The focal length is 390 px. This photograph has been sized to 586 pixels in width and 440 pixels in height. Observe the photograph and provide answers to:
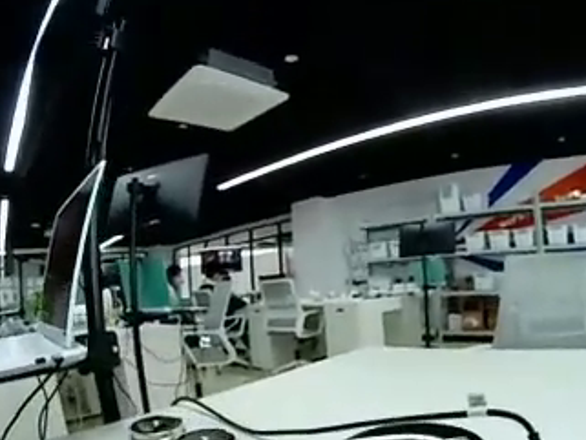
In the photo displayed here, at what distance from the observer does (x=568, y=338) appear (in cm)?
93.1

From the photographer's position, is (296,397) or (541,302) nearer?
(296,397)

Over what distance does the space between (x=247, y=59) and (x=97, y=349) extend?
305.4 cm

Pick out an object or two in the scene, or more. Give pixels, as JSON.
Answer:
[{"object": "black cable", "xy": [322, 429]}, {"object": "stand", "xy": [104, 298]}]

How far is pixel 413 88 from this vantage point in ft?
12.048

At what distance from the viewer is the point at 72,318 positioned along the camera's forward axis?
0.421 metres

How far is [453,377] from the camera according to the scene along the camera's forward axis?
1.949 ft

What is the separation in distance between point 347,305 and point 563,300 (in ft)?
7.756

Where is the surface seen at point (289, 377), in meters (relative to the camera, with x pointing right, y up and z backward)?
(-0.016, -0.314, -0.737)

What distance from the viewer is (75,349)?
41.5 cm

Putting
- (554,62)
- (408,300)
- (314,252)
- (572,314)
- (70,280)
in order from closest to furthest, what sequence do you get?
(70,280) → (572,314) → (554,62) → (408,300) → (314,252)

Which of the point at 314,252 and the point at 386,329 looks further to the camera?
the point at 314,252

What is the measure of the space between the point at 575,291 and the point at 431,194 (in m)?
4.351

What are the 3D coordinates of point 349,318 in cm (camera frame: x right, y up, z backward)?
(48.2, -85.2, -322.9)

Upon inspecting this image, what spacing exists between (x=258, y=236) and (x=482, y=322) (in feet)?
10.946

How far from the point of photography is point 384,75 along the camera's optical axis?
3.473 meters

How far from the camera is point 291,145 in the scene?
4.783m

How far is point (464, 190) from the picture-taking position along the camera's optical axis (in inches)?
195.85
